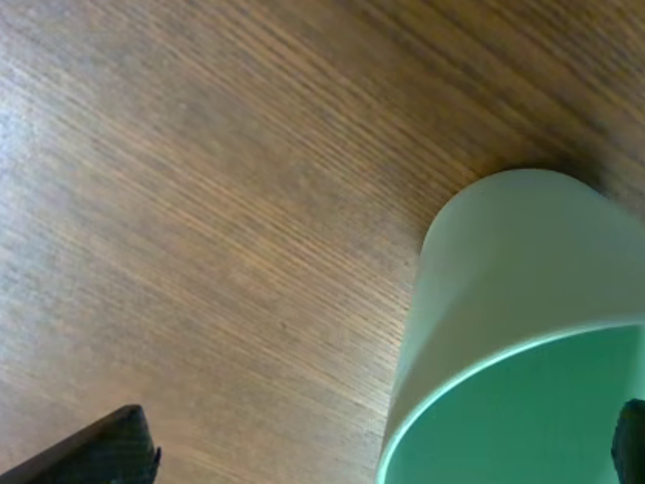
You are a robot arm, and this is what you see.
> Q: distance between pixel column 321, row 124 and pixel column 360, row 2? (in mm) A rough figure will do. Tell me briefly.
About 32 mm, straight-line.
> Q: distance between pixel column 462, row 165 and pixel column 295, row 100? (in mm) A rough figure will do. Tell me briefly.
About 49 mm, straight-line.
> Q: distance between pixel column 593, row 301 and pixel column 644, row 258? (in mm) A rough figure will do. Tell me briefly.
About 20 mm, straight-line.
> how about pixel column 360, row 2, is it farther than 56 mm from the camera
(yes/no)
yes
> Which is farther from the spot the photo was taken from, pixel column 295, row 100 or pixel column 593, row 301? Tell me briefly.
Pixel column 295, row 100 is more distant.
> Give the depth of pixel column 644, row 258 relative to the camera. (in mm) A rough figure will do. Tell me briefly.
Looks like 76 mm.
